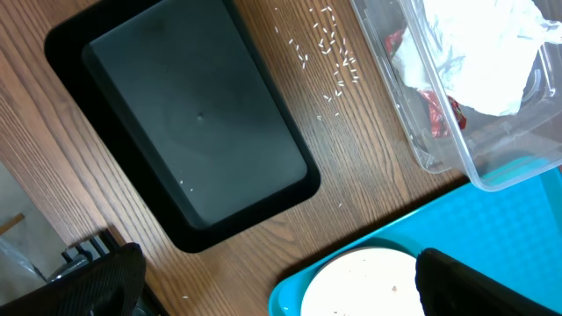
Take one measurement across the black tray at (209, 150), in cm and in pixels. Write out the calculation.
Actual span: about 19.0 cm
Edges: (109, 148), (264, 68)
Apparent span = sqrt((264 - 109)^2 + (148 - 68)^2) = 174 px
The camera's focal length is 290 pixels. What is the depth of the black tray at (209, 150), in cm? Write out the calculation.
Depth = focal length * actual span / apparent span = 290 * 19.0 / 174 = 31.7 cm
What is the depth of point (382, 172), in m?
0.358
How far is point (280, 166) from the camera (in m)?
0.348
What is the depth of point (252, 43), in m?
0.314
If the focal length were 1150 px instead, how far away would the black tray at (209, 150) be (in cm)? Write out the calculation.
Depth = focal length * actual span / apparent span = 1150 * 19.0 / 174 = 125.6 cm
